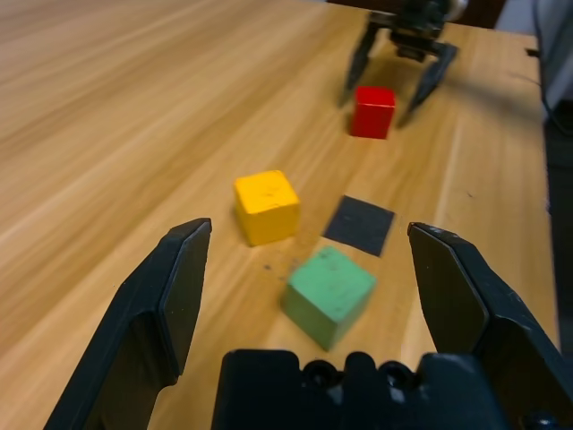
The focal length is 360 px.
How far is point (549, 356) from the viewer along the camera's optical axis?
0.220ft

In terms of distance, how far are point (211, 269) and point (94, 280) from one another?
0.083 meters

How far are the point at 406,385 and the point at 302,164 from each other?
11.89 inches

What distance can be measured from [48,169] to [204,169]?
0.148 meters

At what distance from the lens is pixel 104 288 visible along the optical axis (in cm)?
24.4

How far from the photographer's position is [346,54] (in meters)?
0.547

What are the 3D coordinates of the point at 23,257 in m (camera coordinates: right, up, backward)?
(-0.197, -0.029, -0.260)

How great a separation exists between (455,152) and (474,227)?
0.109 metres

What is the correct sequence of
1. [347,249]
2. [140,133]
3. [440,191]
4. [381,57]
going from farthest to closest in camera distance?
[381,57] > [140,133] > [440,191] > [347,249]

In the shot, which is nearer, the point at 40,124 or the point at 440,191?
the point at 440,191

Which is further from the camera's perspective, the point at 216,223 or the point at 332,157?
the point at 332,157

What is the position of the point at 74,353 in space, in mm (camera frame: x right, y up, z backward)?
(-129, -82, -212)

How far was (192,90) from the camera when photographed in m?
0.451

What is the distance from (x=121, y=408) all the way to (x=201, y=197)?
0.255 metres

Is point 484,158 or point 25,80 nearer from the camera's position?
point 484,158

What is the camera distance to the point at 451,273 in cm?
9.4

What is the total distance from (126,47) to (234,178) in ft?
1.225

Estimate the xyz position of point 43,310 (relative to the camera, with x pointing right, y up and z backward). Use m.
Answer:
(-0.162, -0.061, -0.231)

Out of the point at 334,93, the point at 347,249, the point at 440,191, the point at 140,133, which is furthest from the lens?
the point at 334,93

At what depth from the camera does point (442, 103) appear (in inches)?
17.61

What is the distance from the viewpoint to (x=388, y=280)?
0.258 metres

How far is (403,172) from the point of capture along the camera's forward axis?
13.64 inches

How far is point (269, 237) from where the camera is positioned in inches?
10.76
